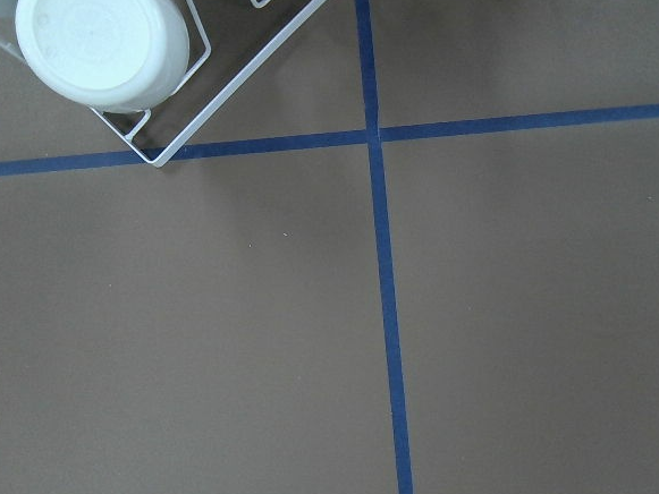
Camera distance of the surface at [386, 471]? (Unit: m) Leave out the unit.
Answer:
0.362
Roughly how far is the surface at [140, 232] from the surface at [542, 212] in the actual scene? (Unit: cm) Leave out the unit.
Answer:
27.9
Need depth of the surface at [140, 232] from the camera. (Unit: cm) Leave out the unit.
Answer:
36.8
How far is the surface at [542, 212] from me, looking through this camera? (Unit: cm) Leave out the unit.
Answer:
36.5
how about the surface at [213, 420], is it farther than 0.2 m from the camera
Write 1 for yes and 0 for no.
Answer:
1
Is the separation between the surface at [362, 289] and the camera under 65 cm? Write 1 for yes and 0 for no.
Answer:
1
